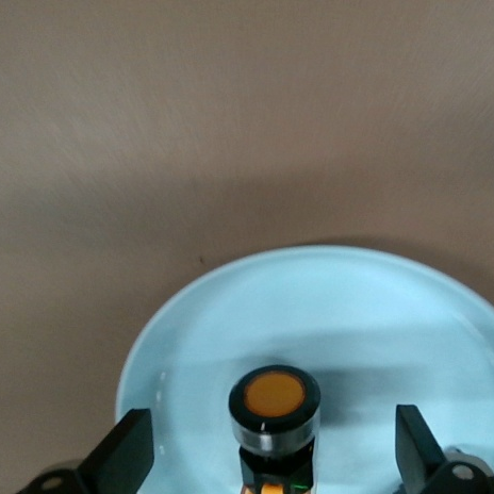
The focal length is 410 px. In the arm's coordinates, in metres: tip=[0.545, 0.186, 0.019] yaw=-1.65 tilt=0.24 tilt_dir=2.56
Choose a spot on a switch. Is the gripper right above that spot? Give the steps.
Switch: pixel (274, 409)
Spot straight below the gripper: (276, 416)
Error right in the image ≈ 0.003 m
Error up in the image ≈ 0.013 m
Image right, in the arm's axes = (cos(yaw), sin(yaw)) = (cos(-1.65), sin(-1.65)) = (-0.079, -0.997)
Image up, in the arm's axes = (-sin(yaw), cos(yaw)) = (0.997, -0.079)
Move = error right · image right + error up · image up = 0.003 · (-0.079, -0.997) + 0.013 · (0.997, -0.079) = (0.013, -0.004) m
New position = tip + move = (0.545, 0.186) + (0.013, -0.004) = (0.558, 0.182) m
Length of the move = √(0.013² + (-0.004)²) = 0.014 m
Lined up (within 0.02 m)? 0.014 < 0.02, so yes
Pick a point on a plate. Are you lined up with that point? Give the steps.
Plate: pixel (406, 319)
Spot straight below the gripper: (276, 416)
Error right in the image ≈ 0.053 m
Error up in the image ≈ 0.031 m
Image right, in the arm's axes = (cos(yaw), sin(yaw)) = (cos(-1.65), sin(-1.65)) = (-0.079, -0.997)
Image up, in the arm's axes = (-sin(yaw), cos(yaw)) = (0.997, -0.079)
Move = error right · image right + error up · image up = 0.053 · (-0.079, -0.997) + 0.031 · (0.997, -0.079) = (0.027, -0.055) m
New position = tip + move = (0.545, 0.186) + (0.027, -0.055) = (0.572, 0.131) m
Length of the move = √(0.027² + (-0.055)²) = 0.061 m
Lined up (within 0.02 m)? 0.061 ≥ 0.02, so no
